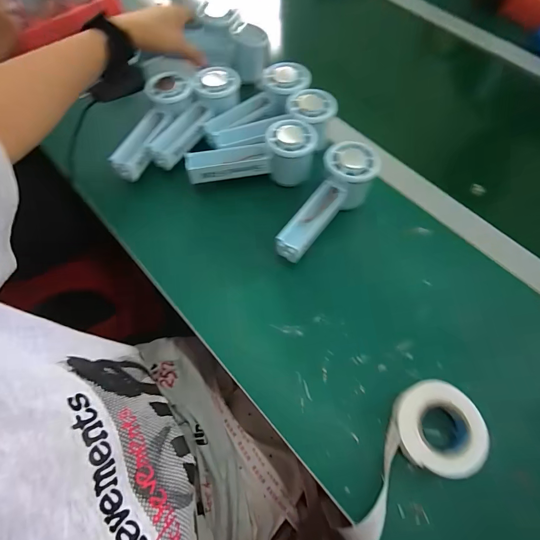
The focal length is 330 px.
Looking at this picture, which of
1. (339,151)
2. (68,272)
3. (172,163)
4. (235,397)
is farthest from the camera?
(68,272)

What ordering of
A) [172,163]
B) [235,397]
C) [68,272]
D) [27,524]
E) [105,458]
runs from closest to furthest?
[27,524]
[105,458]
[172,163]
[235,397]
[68,272]

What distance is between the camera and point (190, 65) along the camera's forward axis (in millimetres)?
453

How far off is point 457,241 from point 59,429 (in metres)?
0.408

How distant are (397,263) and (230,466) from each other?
0.340 meters

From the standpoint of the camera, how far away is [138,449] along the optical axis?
9.14 inches

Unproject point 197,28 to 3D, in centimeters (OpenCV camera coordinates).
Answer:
(-10.0, -33.1, 44.9)

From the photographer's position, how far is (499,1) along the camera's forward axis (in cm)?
57.7

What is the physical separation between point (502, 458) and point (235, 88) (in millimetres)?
486

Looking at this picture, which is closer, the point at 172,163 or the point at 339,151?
the point at 339,151

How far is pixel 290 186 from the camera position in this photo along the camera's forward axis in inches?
16.40

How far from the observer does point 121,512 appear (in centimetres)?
20.1

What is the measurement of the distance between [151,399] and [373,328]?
0.222 m

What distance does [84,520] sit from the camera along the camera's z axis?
185 millimetres

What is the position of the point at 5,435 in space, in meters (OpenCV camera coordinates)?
(-0.143, 0.090, 0.177)

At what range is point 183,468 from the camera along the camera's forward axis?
25.2 centimetres

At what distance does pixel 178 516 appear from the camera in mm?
225

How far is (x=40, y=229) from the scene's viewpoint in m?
0.579

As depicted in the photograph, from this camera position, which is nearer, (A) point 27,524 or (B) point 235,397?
(A) point 27,524

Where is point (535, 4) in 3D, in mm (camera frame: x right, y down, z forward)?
(444, -444, 547)

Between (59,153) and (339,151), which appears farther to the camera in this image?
(59,153)

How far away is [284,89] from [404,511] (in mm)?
462

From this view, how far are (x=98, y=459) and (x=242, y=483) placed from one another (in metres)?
0.274
